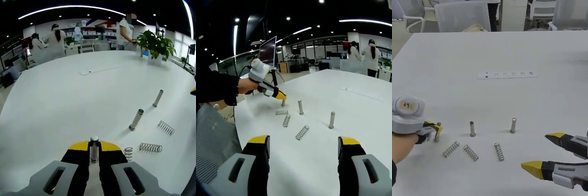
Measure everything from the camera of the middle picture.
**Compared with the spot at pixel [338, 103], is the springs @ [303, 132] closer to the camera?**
yes

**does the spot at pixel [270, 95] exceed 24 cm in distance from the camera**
yes

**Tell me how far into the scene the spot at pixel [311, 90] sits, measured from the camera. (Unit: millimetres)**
roughly 505 mm

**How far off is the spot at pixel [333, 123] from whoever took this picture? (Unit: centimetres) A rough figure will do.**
roughly 23 cm

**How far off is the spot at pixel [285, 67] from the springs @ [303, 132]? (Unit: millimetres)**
roughly 5283 mm

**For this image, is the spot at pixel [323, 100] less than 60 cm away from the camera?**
yes

